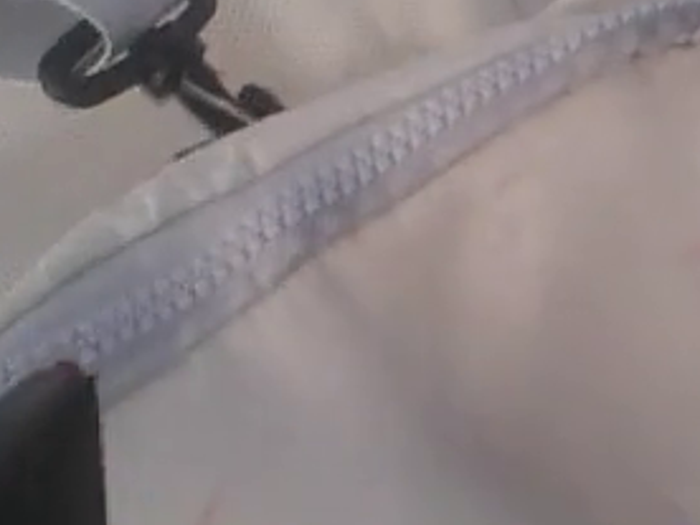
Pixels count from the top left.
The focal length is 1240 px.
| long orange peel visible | False. |
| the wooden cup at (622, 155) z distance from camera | No wooden cup visible. |
